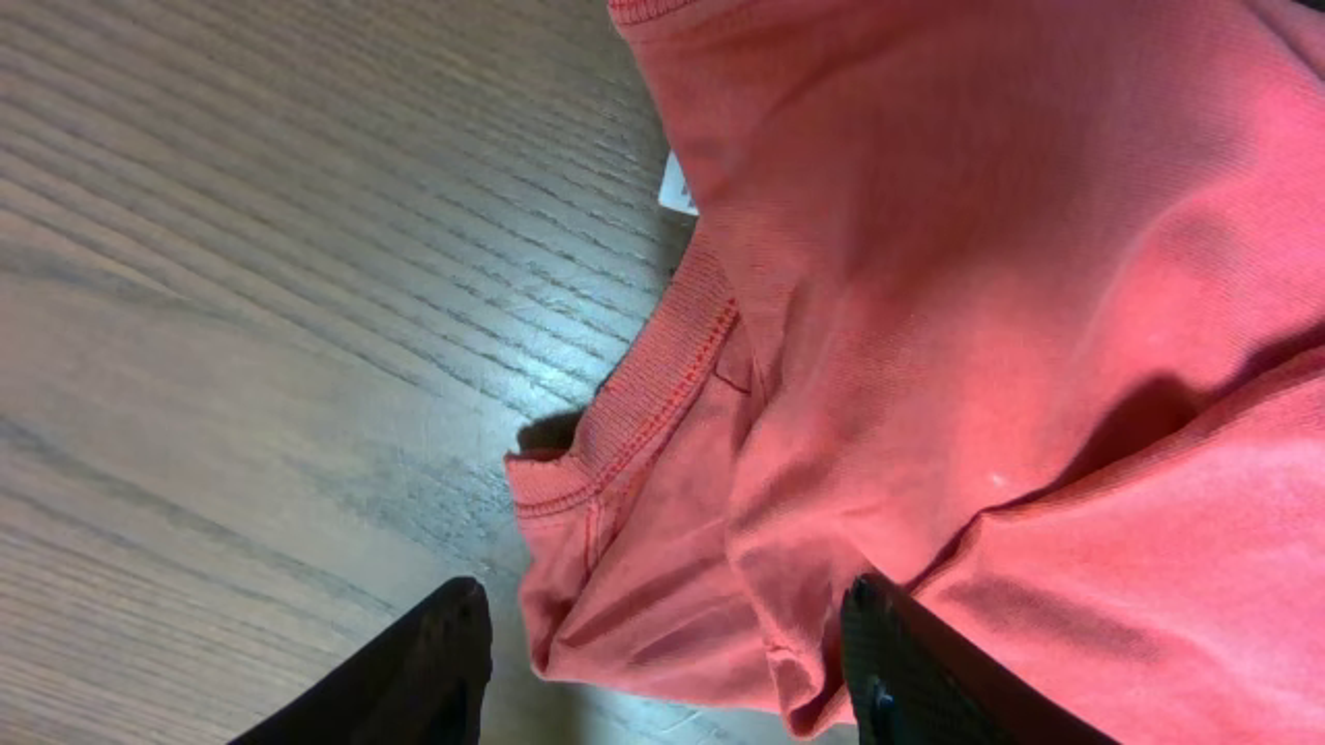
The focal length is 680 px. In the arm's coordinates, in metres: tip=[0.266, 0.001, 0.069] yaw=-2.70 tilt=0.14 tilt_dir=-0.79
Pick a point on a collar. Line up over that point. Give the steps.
Collar: at (642, 414)
Going straight down, the gripper lands at: (678, 409)
Offset right in the image ≈ -0.010 m
Offset up in the image ≈ -0.002 m
Image right, in the arm's axes = (cos(yaw), sin(yaw)) = (cos(-2.70), sin(-2.70)) = (-0.904, -0.427)
Image up, in the arm's axes = (-sin(yaw), cos(yaw)) = (0.427, -0.904)
Move = offset right × image right + offset up × image up = -0.010 × (-0.904, -0.427) + (-0.002) × (0.427, -0.904) = (0.008, 0.006) m
Target = tip + move = (0.266, 0.001) + (0.008, 0.006) = (0.274, 0.007) m
Distance to move = √(0.008² + 0.006²) = 0.010 m
Lined up already (within 0.02 m)? 0.010 < 0.02, so yes
